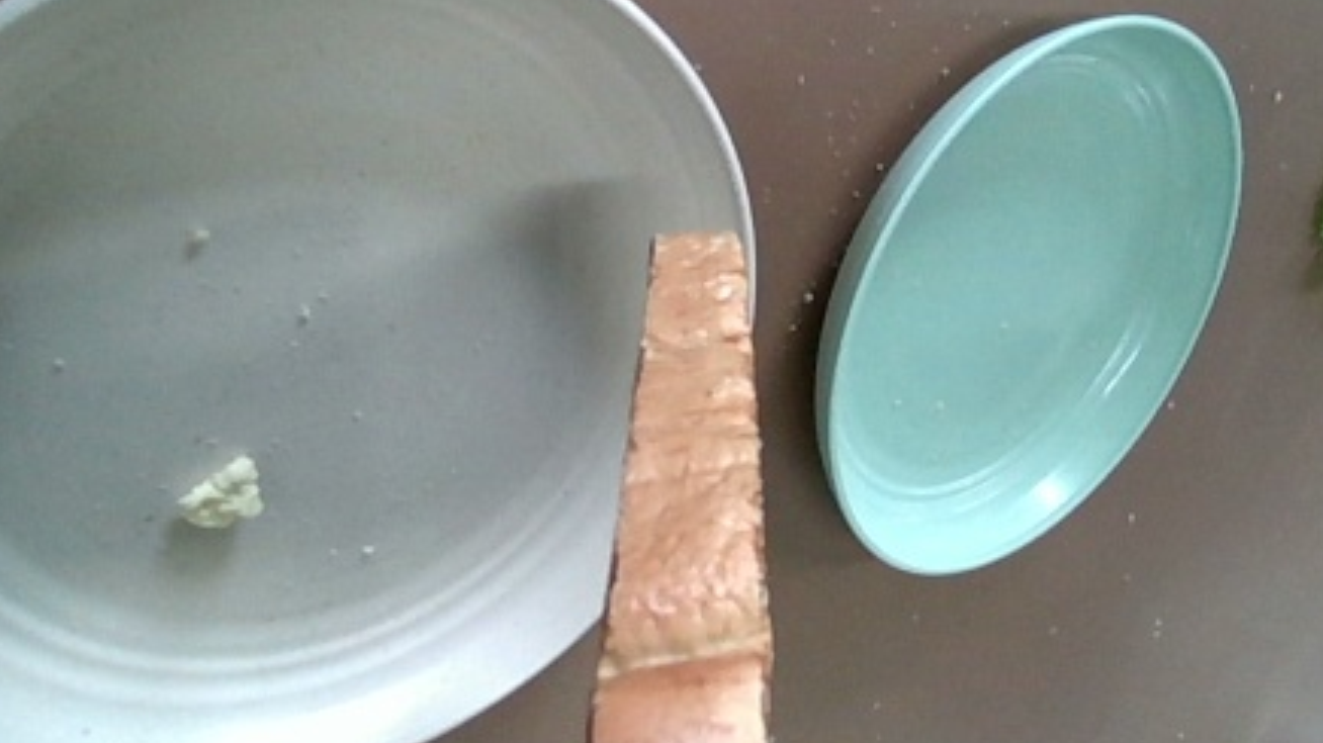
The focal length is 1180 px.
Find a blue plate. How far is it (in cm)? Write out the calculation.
Position in the image: (1030, 280)
Endpoints: (890, 558), (1160, 19)
Size in the image = sqrt((1160 - 890)^2 + (558 - 19)^2) = 603 px
Physical size: about 19.7 cm
Depth = focal length * physical size / size in the image = 1180 * 19.7 / 603 = 38.6 cm
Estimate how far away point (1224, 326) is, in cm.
54.3
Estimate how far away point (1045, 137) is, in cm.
38.3
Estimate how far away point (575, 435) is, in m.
0.31
